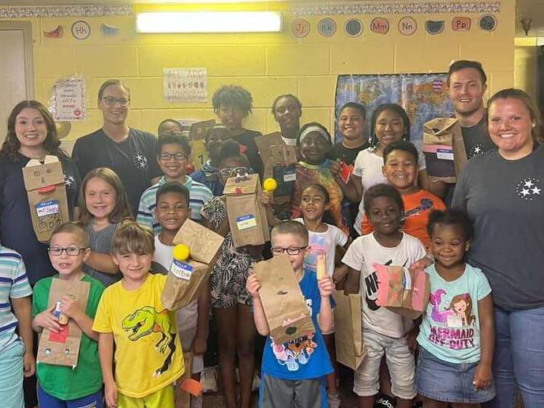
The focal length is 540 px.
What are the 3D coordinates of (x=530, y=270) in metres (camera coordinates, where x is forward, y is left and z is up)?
(2.06, -0.96, -0.24)

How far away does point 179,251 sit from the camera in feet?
6.31

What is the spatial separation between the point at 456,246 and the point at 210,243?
94 centimetres

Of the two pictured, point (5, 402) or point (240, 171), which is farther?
point (240, 171)

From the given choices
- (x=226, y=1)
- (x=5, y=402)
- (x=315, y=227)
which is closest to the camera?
(x=5, y=402)

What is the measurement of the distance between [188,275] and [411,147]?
1.31 meters

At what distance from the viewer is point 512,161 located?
6.81 feet

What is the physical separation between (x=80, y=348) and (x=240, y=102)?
5.65ft

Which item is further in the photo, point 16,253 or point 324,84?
point 324,84

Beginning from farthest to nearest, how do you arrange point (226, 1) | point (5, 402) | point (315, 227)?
point (226, 1)
point (315, 227)
point (5, 402)

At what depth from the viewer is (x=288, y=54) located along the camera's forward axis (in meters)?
3.29

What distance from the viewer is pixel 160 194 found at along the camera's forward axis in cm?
249

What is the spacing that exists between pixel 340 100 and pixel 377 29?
0.49 meters

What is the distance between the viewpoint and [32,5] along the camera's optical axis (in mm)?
3244

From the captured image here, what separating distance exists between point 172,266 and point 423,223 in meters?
1.22

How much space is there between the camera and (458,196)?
2.27 metres

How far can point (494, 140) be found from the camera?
212cm

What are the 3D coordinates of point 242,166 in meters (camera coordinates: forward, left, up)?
(2.98, 0.16, 0.21)

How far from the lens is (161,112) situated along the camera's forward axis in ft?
10.8

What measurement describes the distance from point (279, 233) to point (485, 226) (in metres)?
0.79

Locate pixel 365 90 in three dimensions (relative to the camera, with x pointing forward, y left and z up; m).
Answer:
(3.30, -0.57, 0.70)

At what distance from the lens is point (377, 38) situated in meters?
3.28

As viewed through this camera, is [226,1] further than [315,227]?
Yes
